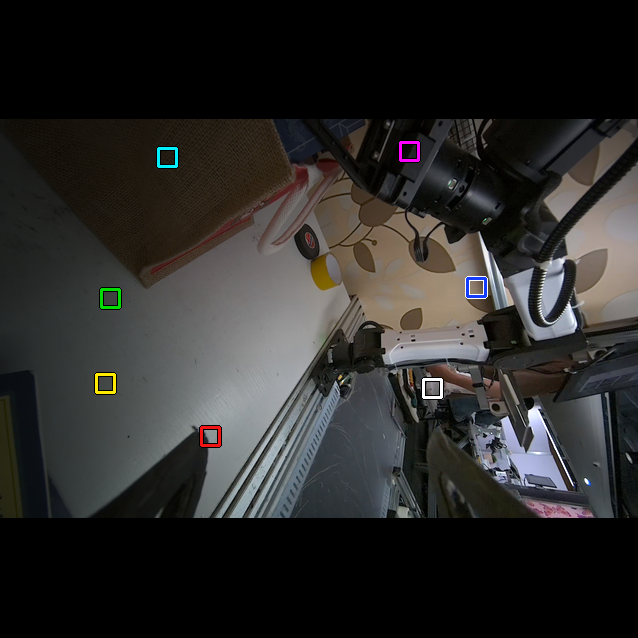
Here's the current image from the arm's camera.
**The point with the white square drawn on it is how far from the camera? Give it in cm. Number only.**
131.9

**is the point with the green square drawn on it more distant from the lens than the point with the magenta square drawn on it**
yes

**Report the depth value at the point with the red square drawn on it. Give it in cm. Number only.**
30.5

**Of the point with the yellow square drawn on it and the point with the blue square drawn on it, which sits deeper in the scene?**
point with the blue square drawn on it

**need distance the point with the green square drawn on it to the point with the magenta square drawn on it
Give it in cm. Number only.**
33.5

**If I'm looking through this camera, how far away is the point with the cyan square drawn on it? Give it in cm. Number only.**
18.8

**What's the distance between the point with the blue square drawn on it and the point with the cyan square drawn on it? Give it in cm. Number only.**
76.5

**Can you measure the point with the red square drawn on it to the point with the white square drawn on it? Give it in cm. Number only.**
133.4

